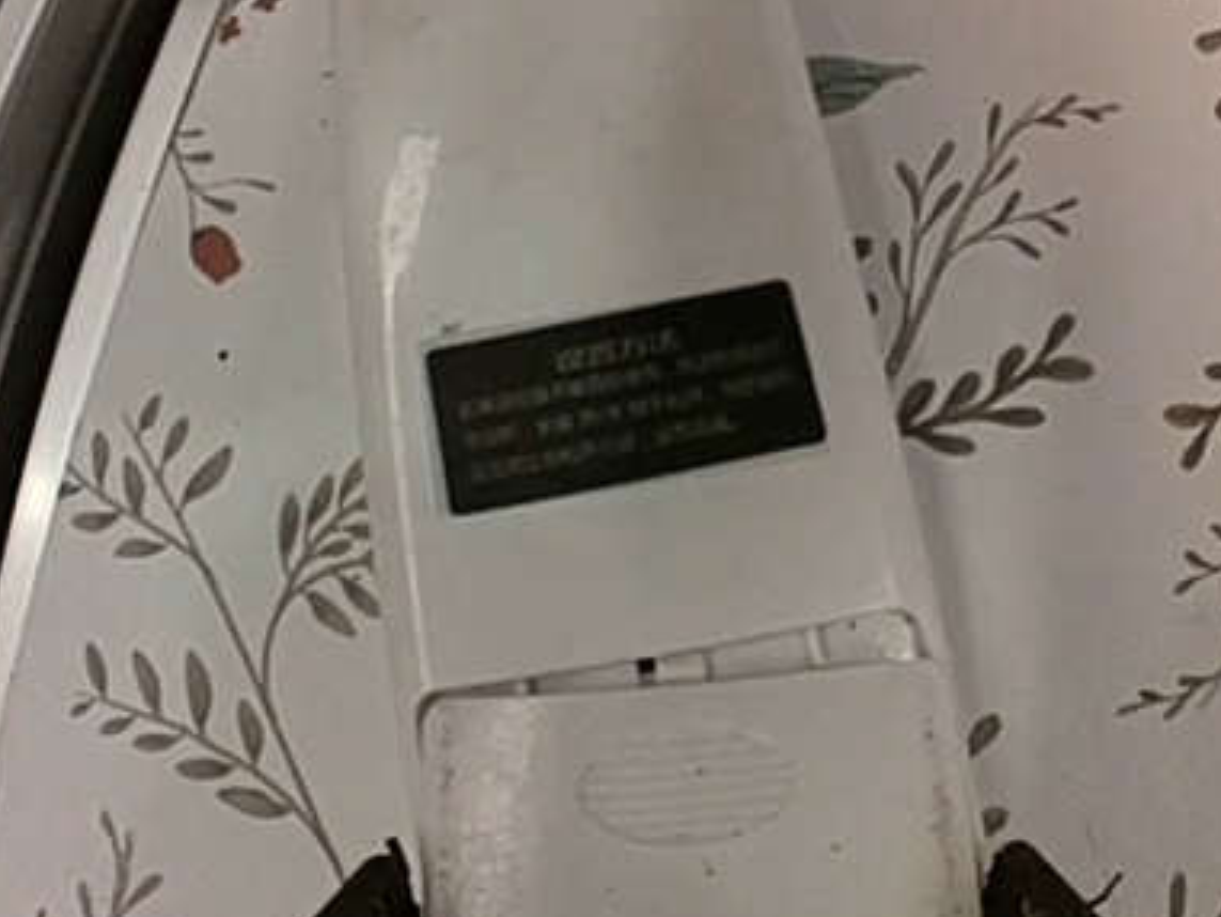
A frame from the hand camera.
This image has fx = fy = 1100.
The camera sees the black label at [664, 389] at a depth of 11 cm.
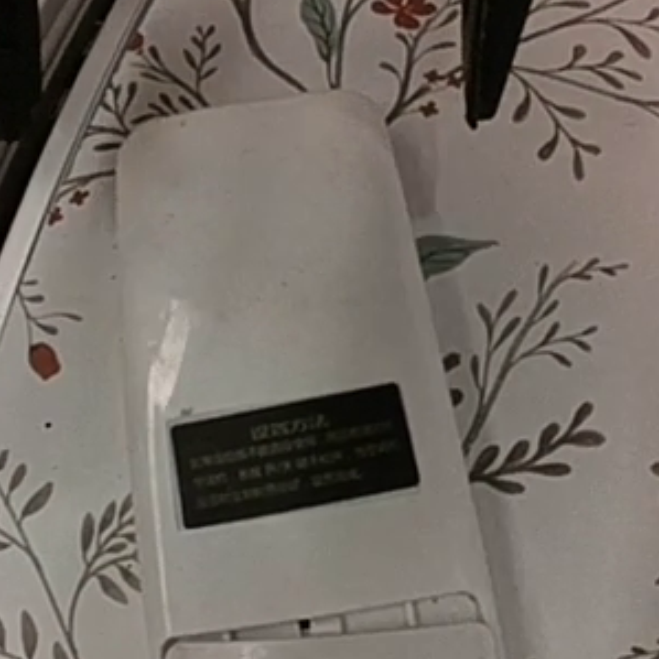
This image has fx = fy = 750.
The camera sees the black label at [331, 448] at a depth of 12 cm.
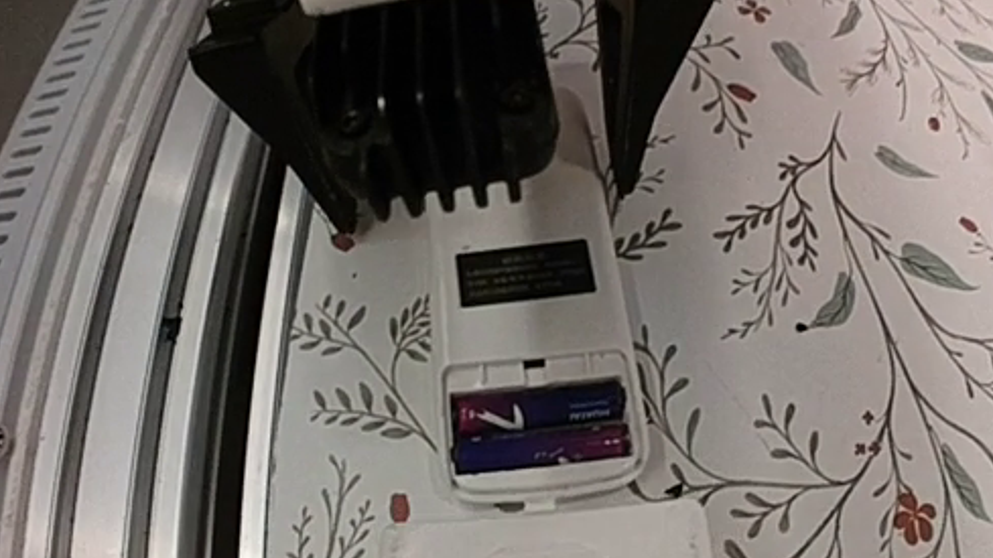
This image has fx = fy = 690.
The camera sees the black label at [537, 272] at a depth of 19 cm.
